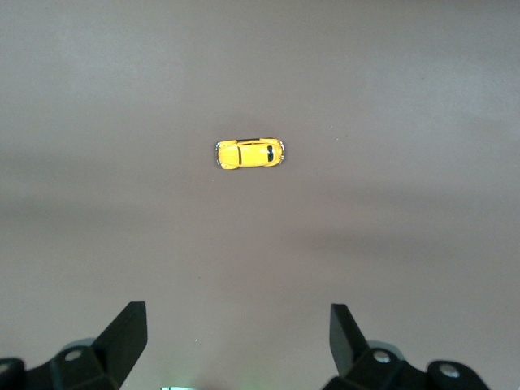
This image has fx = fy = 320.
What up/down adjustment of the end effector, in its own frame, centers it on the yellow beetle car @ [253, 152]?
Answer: Up: 0.090 meters.
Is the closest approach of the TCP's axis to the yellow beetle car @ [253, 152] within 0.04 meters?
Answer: No.
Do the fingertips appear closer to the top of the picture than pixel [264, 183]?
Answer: No.
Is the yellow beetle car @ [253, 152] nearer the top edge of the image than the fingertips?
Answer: Yes.
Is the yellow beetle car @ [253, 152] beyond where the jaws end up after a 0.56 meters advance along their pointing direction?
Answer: No.
